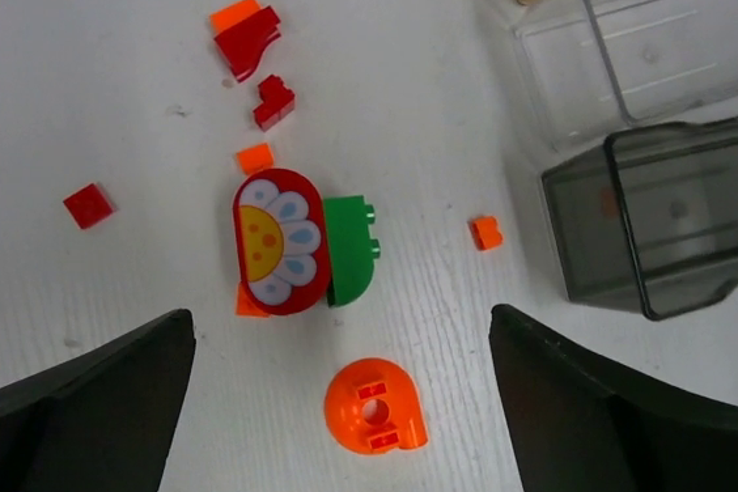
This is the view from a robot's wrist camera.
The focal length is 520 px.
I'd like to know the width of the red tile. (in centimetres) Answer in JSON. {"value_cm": 1.8}
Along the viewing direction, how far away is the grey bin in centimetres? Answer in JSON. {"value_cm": 28.6}
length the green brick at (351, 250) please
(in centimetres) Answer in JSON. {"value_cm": 4.5}
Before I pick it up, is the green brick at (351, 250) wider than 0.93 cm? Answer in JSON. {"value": true}
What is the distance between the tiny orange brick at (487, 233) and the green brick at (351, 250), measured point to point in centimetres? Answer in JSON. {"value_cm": 7.9}
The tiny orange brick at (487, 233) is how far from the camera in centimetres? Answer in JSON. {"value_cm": 26.4}
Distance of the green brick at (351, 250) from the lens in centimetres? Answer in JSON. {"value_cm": 22.5}
